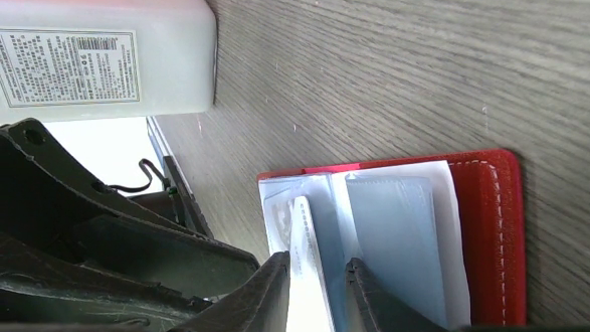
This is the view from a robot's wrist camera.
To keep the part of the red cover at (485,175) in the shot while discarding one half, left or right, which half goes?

Left

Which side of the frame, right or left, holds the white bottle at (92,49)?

Left

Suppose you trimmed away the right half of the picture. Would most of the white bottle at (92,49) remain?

Yes

